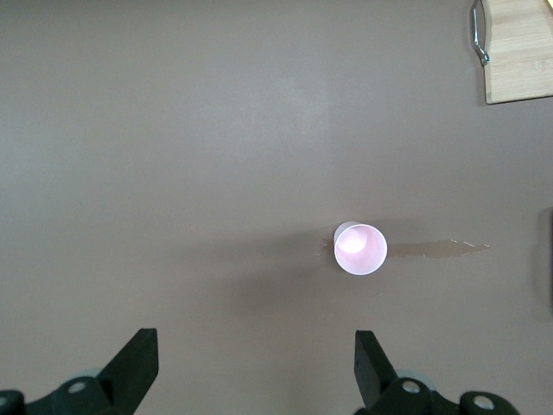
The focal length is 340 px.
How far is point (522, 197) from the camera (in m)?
0.556
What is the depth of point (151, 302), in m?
0.594
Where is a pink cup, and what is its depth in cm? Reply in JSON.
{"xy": [359, 244], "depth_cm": 54.8}
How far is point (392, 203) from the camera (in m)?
0.561
